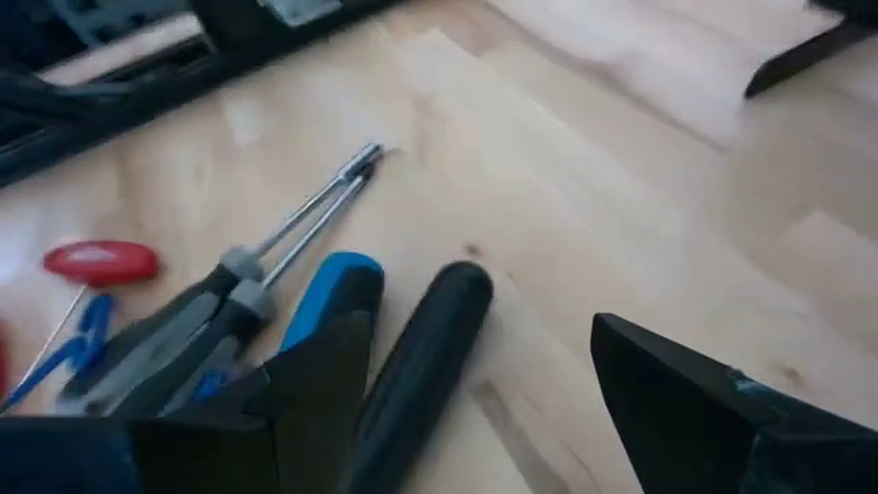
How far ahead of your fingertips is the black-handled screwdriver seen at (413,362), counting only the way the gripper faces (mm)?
Depth-wise, along the approach, the black-handled screwdriver seen at (413,362) lies in front of the fingers by 44 millimetres.
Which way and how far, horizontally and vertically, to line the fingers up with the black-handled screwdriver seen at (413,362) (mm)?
Lining up the fingers on the black-handled screwdriver seen at (413,362) means moving them 21 millimetres to the left and 42 millimetres down.
